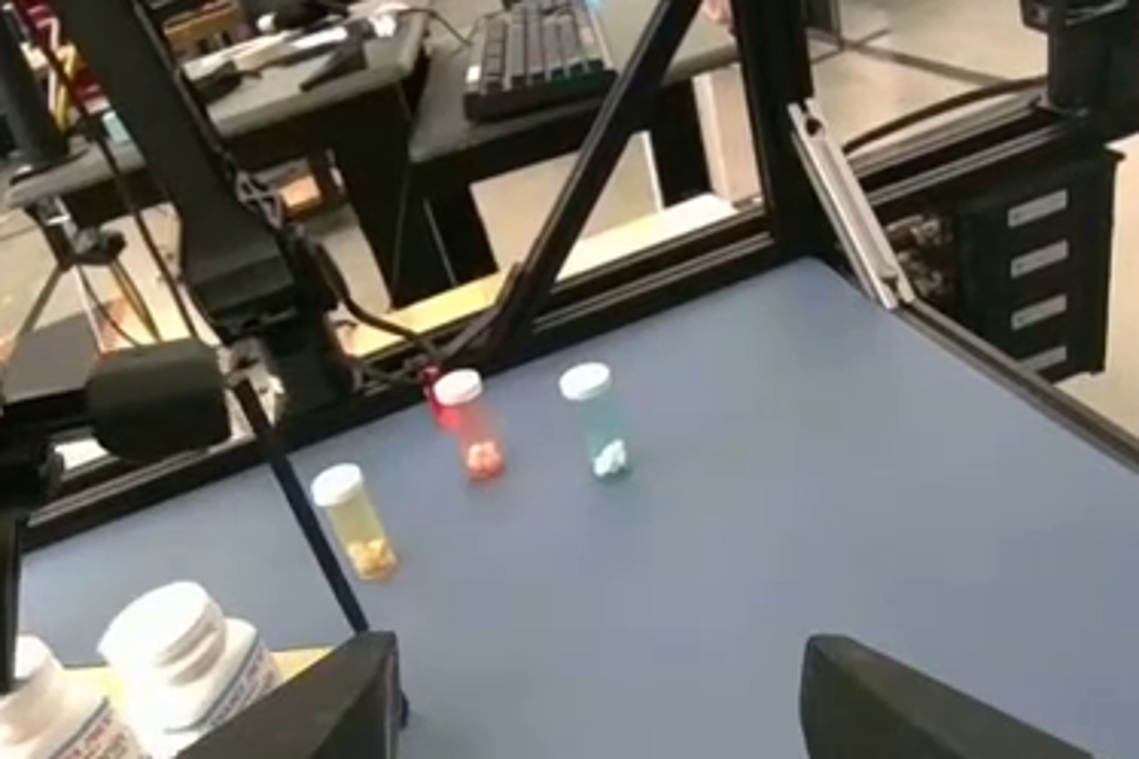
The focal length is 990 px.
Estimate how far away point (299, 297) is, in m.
0.63
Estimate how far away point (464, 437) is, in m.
0.59
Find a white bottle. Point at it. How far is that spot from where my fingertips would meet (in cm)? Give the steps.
Where the fingertips would meet: pixel (606, 675), depth: about 11.0 cm
White bottle: pixel (190, 659), depth: about 32.6 cm
Ahead = object depth - fingertip depth = 32.6 - 11.0 = 21.6 cm
Right of the fingertips: about -11.7 cm
Down from the fingertips: about 3.3 cm
Total distance = sqrt(ahead^2 + right^2 + down^2) = sqrt(21.6^2 + (-11.7)^2 + 3.3^2) = 24.8 cm
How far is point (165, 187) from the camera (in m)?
0.57
